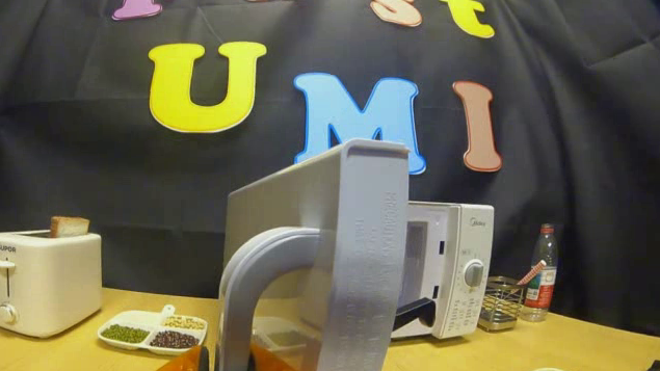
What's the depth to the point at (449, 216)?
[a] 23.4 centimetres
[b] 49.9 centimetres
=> [b]
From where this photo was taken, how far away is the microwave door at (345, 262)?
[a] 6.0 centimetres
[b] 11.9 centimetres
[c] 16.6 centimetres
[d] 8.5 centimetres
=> [b]
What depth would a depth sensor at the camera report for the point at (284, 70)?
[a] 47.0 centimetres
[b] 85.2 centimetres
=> [b]
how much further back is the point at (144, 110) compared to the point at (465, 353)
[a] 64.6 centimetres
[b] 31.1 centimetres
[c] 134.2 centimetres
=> [b]
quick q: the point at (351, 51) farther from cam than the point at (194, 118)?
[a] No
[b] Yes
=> [b]
